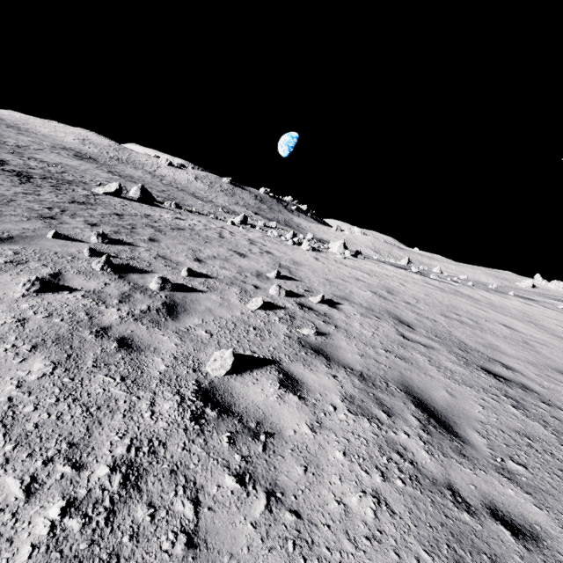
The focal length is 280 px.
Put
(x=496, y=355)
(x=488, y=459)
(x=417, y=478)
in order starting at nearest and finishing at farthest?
1. (x=417, y=478)
2. (x=488, y=459)
3. (x=496, y=355)

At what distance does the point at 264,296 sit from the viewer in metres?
6.68

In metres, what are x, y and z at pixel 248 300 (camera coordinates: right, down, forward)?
(-0.71, 0.41, 6.08)

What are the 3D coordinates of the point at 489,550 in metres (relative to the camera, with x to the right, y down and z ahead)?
(1.56, 2.02, 2.12)

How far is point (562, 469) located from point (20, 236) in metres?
10.1

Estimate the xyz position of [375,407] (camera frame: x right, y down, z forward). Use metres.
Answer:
(1.16, 1.56, 3.48)

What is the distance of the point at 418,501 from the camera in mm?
2344

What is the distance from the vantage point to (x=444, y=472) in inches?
108

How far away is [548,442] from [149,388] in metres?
5.19

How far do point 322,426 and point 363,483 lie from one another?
0.64 metres

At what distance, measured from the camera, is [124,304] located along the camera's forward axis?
434 centimetres

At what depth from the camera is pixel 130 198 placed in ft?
77.3

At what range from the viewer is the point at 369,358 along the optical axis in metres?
4.83

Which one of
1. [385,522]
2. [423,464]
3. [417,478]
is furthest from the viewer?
[423,464]

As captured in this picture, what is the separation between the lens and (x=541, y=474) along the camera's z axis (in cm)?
315

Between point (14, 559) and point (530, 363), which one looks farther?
point (530, 363)

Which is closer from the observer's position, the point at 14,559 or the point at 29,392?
the point at 14,559

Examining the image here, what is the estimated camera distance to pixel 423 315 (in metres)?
9.05

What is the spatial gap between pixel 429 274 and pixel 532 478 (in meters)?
19.0

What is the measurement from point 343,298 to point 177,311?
523 cm

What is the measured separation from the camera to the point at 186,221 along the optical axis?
1858 cm

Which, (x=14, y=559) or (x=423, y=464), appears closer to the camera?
(x=14, y=559)

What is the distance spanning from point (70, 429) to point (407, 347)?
18.6 ft
